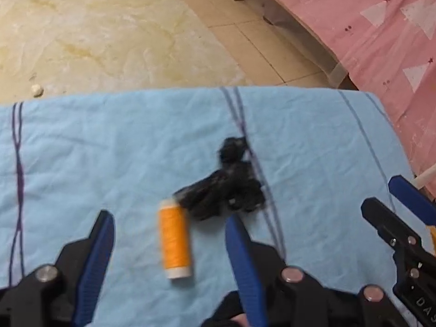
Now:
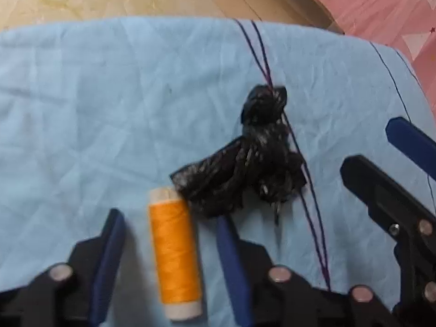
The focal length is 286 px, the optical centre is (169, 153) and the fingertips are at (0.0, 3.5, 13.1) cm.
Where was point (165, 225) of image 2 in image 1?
[168, 221]
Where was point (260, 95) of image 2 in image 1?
[229, 144]
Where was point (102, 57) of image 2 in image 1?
[130, 118]
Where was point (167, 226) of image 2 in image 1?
[169, 221]
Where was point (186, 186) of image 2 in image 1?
[182, 199]
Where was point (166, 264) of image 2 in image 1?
[168, 244]
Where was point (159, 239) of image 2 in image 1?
[164, 229]
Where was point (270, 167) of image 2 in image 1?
[236, 189]
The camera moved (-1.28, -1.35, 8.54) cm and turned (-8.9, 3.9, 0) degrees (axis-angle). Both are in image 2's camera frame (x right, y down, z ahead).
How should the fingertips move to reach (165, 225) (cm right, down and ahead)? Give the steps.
Match in image 1: (168, 221)
Lens distortion: small
Corrected for the turn = (168, 221) rotated by (8.9, -3.9, 0) degrees = (149, 175)
Shift in y = 175 - 225 = -50 px
Pixels from centre = 175 - 153 = 22 px
Depth = (focal length * move down - pixels from centre * move ahead) / shift = (286 * (-1.35) - 22 * 8.54) / (-50) = (-386.1 - 187.88) / (-50) = -573.98 / (-50) = 11.5 cm
Right of the camera = (x - centre x) * depth / focal length = (165 - 169) * 11.5 / 286 = -0.2 cm
Down from the camera = (y - centre y) * depth / focal length = (225 - 153) * 11.5 / 286 = 2.9 cm
Offset = (right, down, depth) - fingertips = (-0.2, 2.9, 11.5) - (0.0, 3.5, 13.1) = (-0.2, -0.6, -1.6) cm
Between the fingers? yes
